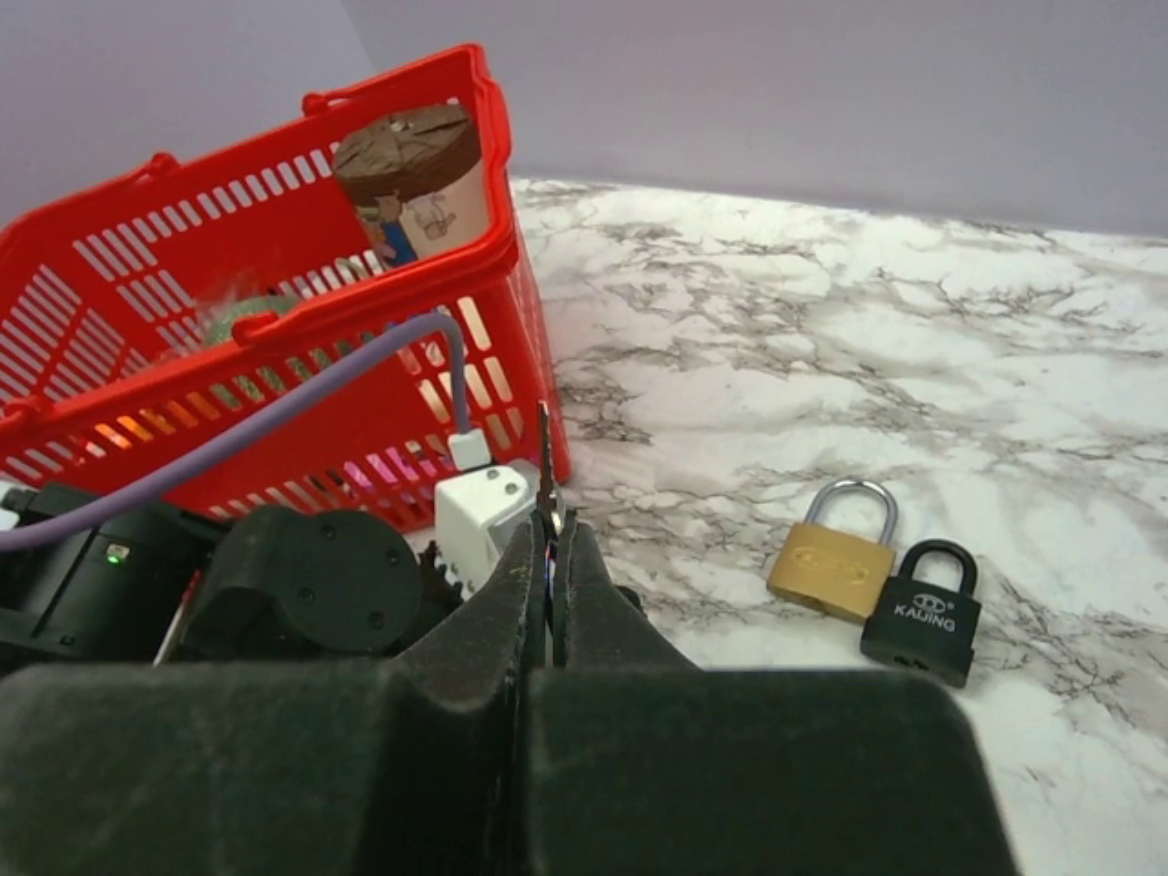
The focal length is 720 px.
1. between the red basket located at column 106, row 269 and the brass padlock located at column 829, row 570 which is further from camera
The red basket.
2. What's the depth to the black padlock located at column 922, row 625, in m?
0.398 metres.
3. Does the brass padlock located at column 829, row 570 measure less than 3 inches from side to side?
Yep.
